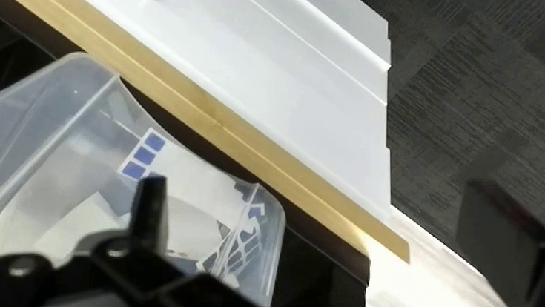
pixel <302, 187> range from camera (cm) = 50.5
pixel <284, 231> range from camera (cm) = 48.2
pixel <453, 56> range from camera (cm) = 132.0
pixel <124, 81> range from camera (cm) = 47.6
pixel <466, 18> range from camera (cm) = 127.3
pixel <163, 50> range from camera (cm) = 51.6
